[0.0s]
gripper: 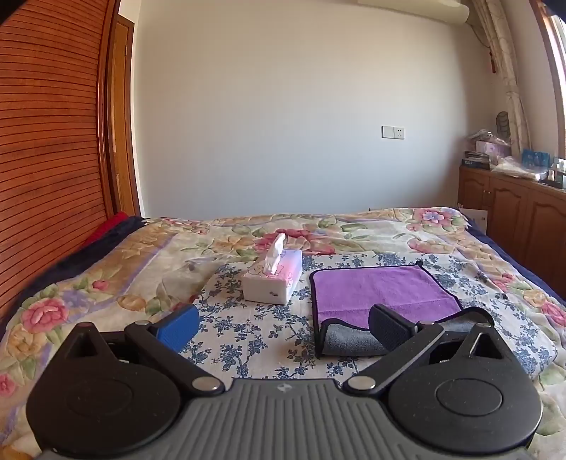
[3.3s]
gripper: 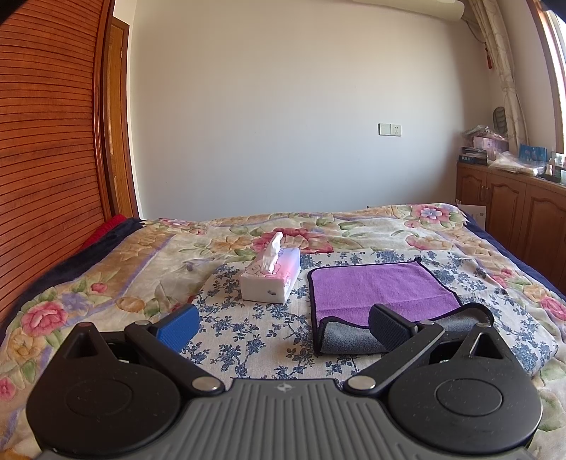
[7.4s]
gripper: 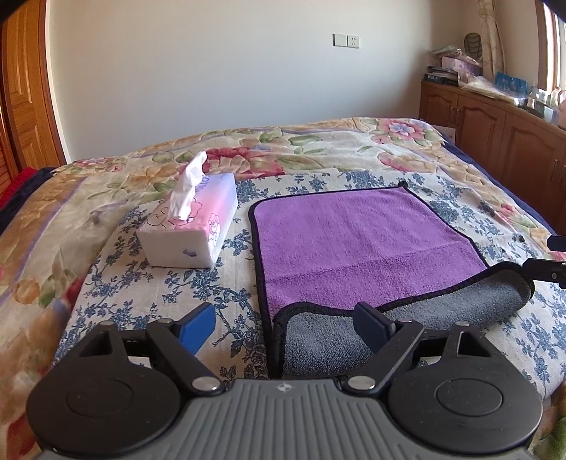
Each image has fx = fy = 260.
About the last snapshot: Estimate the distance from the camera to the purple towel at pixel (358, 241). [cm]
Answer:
About 31.8 cm.
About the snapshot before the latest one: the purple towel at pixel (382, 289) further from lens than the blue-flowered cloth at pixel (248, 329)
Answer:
Yes.
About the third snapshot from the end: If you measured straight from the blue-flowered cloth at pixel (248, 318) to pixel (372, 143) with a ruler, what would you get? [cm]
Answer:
About 160.2 cm.
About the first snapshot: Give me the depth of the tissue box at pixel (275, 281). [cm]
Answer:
About 47.7 cm.
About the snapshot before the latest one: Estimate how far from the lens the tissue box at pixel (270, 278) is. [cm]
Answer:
About 47.6 cm.
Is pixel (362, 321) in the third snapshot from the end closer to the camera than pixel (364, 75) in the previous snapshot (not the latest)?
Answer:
Yes.
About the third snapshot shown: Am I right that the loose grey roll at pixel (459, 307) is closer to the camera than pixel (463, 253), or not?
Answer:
Yes.
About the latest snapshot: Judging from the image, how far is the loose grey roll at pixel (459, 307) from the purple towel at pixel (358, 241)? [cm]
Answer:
About 15.1 cm.
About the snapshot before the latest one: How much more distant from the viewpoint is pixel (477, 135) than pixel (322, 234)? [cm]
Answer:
About 48.6 cm.
